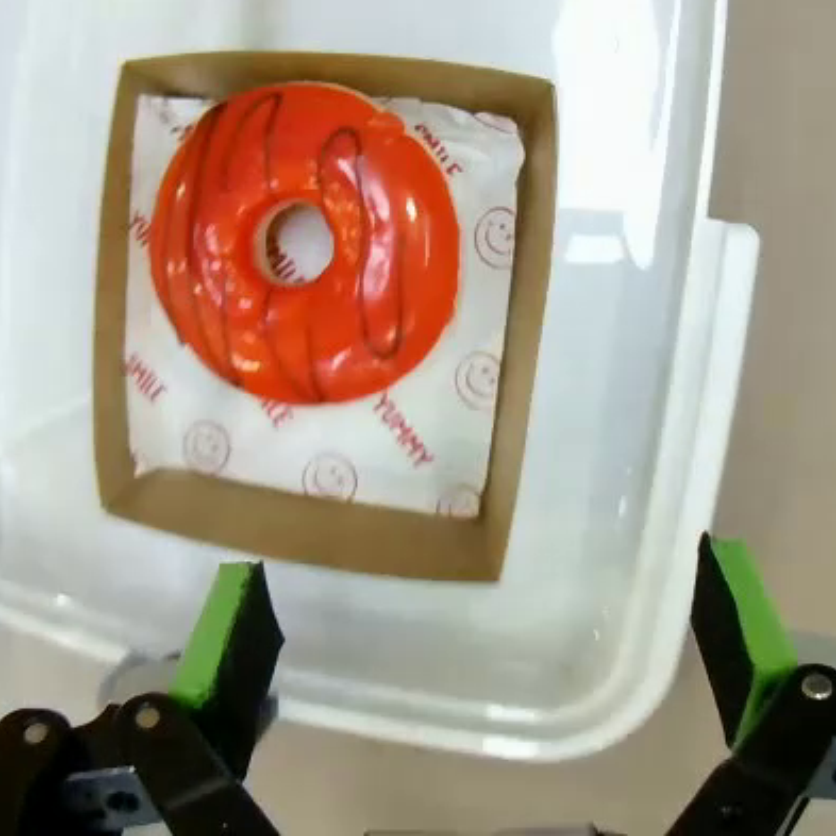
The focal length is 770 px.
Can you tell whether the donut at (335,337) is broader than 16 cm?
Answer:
no
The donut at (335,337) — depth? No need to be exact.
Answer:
Looks like 21 cm.
